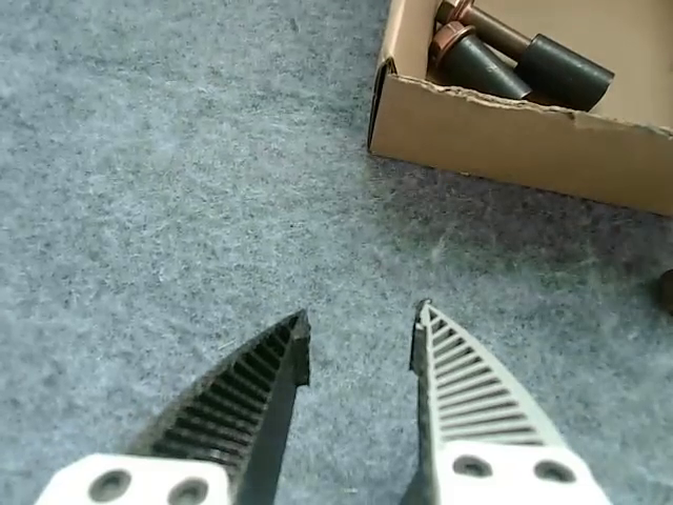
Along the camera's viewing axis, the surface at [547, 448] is 8.2 centimeters out.
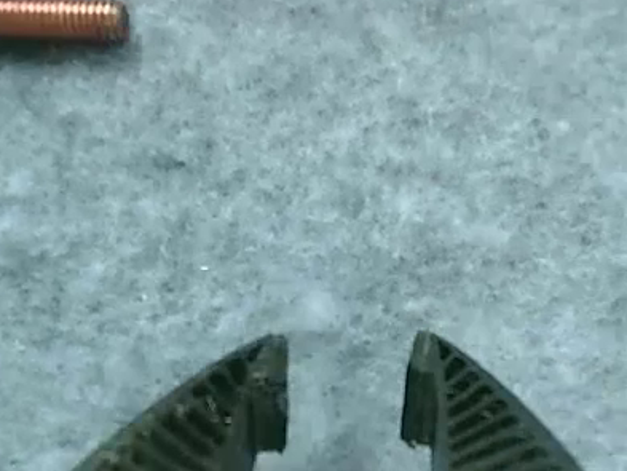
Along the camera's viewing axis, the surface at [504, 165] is 13.8 centimeters out.
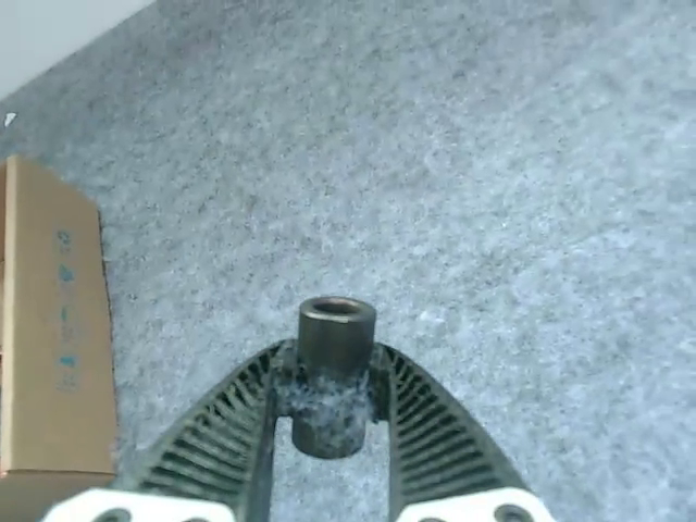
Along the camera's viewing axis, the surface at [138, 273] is 24.5 centimeters out.
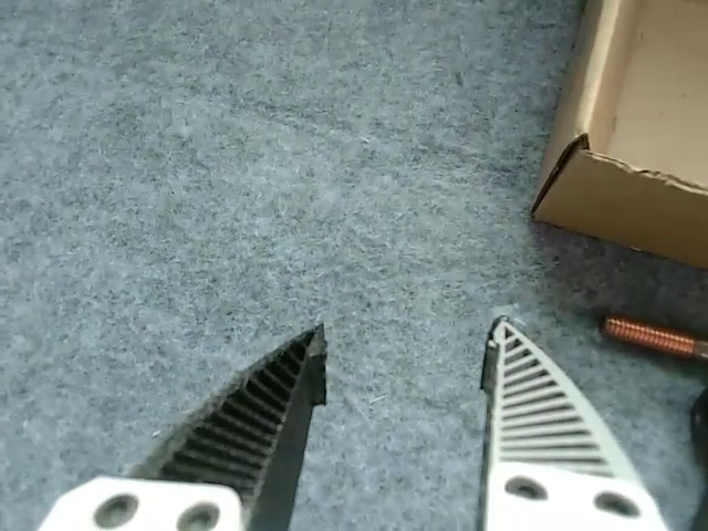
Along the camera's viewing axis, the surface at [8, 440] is 17.3 centimeters out.
